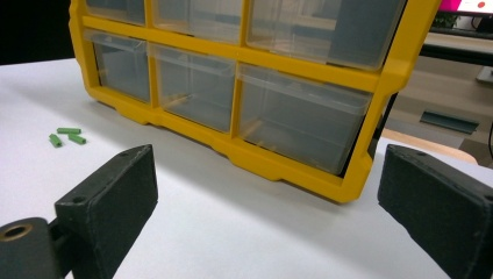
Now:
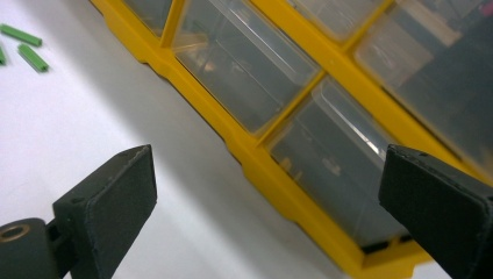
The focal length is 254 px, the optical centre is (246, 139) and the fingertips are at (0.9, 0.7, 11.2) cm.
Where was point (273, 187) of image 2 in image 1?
[255, 160]
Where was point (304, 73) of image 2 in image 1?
[226, 67]
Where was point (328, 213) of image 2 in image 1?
[304, 162]
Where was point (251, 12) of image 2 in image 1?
[190, 55]
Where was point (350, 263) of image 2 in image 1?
[332, 186]
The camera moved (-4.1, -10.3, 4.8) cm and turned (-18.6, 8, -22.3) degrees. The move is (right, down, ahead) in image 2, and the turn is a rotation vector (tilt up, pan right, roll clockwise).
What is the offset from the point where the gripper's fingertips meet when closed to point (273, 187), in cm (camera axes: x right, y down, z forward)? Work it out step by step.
Match in image 1: (255, 160)
Lens distortion: small
Without the rotation = (255, 160) rotated by (18.6, -8, 22.3) degrees = (227, 73)
Shift in y = 73 - 187 = -114 px
Pixels from centre = 73 - 139 = -66 px
Depth = (focal length × move down - pixels from centre × move ahead) / shift = (254 × (-10.3) - (-66) × 4.8) / (-114) = (-2616.2 - (-316.8)) / (-114) = -2299.4 / (-114) = 20.2 cm
Right of the camera = (x - centre x) × depth / focal length = (273 - 246) × 20.2 / 254 = 2.1 cm
Down from the camera = (y - centre y) × depth / focal length = (187 - 139) × 20.2 / 254 = 3.8 cm
From the fingertips = (right, down, depth) - fingertips = (2.1, 3.8, 20.2) - (0.9, 0.7, 11.2) = (1.2, 3.1, 9.0) cm
Between the fingers? no
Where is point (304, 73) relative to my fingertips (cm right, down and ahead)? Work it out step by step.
Match in image 1: (226, 67)
Lens distortion: small
Without the rotation = (226, 67) rotated by (18.6, -8, 22.3) degrees = (236, -45)
Shift in y = -45 - 73 = -118 px
Pixels from centre = -45 - 139 = -184 px
Depth = (focal length × move down - pixels from centre × move ahead) / shift = (254 × (-10.3) - (-184) × 4.8) / (-118) = (-2616.2 - (-883.2)) / (-118) = -1733 / (-118) = 14.7 cm
Right of the camera = (x - centre x) × depth / focal length = (304 - 246) × 14.7 / 254 = 3.4 cm
Down from the camera = (y - centre y) × depth / focal length = (73 - 139) × 14.7 / 254 = -3.8 cm
From the fingertips = (right, down, depth) - fingertips = (3.4, -3.8, 14.7) - (0.9, 0.7, 11.2) = (2.5, -4.5, 3.5) cm
Between the fingers? no
